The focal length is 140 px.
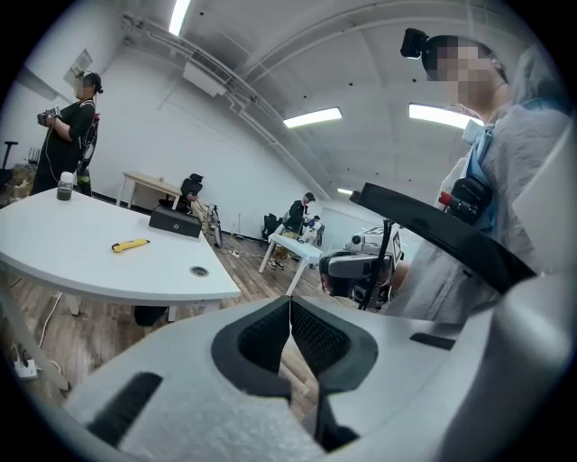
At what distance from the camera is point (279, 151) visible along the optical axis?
324.6cm

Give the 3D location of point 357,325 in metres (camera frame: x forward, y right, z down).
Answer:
(0.056, 0.034, 0.048)

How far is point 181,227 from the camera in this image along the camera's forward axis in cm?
52.5

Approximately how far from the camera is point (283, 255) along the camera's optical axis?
2946mm

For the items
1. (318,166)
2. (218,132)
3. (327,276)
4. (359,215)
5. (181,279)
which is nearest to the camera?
(327,276)

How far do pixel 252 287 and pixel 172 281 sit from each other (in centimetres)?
158.1

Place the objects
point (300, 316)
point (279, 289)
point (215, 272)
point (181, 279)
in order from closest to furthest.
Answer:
point (300, 316)
point (181, 279)
point (215, 272)
point (279, 289)

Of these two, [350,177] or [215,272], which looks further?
[350,177]

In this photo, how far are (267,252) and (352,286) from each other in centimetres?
205.6

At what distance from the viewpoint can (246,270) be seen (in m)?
2.099

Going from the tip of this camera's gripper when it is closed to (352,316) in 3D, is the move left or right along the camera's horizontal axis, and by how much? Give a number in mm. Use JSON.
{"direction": "right", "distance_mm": 28}

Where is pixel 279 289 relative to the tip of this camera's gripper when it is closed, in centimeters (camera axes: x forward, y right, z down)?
(185.9, -15.7, 84.8)

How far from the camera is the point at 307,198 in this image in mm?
2556

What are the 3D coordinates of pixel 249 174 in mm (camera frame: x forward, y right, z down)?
(3238, -1000, -1400)

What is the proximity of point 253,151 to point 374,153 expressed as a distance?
3.088 metres

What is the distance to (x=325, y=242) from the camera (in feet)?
16.643

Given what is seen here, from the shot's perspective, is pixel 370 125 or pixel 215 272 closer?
pixel 215 272

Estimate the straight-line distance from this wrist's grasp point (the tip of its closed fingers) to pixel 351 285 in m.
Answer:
0.153

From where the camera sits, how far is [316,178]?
4474 millimetres

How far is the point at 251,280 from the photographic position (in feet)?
6.186

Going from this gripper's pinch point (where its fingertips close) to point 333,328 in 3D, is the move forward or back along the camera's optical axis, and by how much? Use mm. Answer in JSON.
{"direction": "back", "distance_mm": 50}

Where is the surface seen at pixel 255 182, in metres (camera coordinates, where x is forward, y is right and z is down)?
(3.430, -0.875, -1.244)

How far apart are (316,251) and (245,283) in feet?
4.117

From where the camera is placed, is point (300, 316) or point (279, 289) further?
point (279, 289)

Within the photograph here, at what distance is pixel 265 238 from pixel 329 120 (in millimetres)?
3450

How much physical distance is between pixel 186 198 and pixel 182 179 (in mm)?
527

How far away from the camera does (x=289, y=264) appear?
3291 mm
